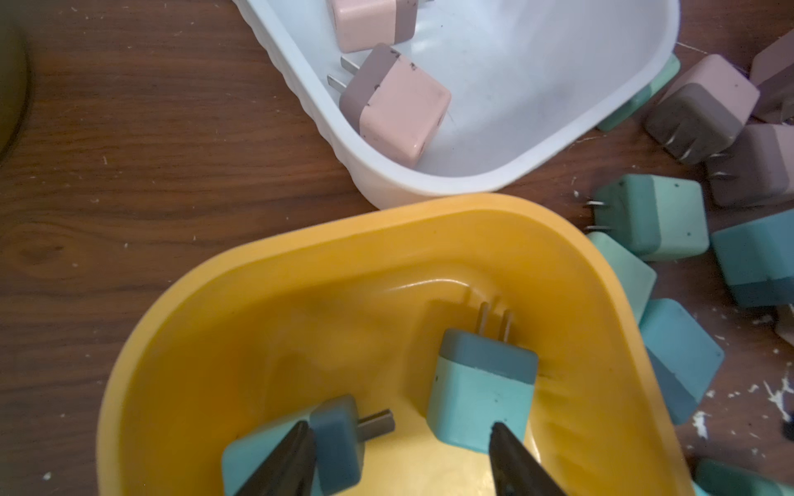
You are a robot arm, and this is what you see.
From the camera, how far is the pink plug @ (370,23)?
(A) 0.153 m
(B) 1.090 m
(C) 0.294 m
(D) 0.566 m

(A)

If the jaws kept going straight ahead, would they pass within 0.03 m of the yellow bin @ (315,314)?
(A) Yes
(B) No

(B)

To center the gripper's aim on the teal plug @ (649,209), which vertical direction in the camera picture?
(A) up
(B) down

(A)

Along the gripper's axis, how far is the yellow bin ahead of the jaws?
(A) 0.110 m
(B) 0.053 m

(B)

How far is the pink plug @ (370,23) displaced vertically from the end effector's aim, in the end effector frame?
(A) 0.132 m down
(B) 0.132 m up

(B)

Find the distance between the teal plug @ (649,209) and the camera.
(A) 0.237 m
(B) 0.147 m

(B)

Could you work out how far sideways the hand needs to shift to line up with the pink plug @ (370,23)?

0.015 m left

